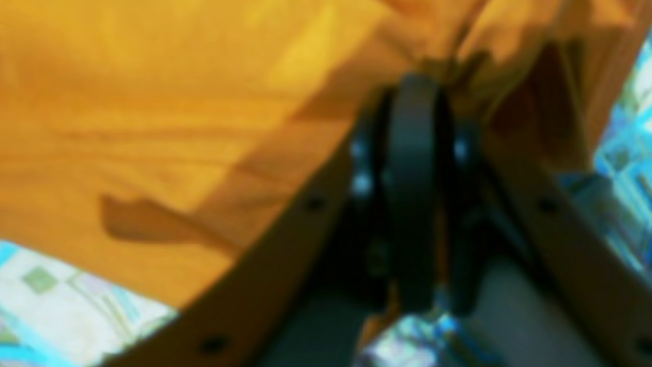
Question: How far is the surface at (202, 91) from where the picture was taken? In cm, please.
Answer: I'd say 14.0 cm.

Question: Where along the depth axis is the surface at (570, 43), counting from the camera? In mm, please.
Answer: Its depth is about 128 mm.

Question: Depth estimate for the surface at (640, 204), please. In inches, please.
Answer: It's about 6.1 in away.

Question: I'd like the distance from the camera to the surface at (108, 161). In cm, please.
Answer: I'd say 14.8 cm.

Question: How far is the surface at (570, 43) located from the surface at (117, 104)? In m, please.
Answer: 0.114 m

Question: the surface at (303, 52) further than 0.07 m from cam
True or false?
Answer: true

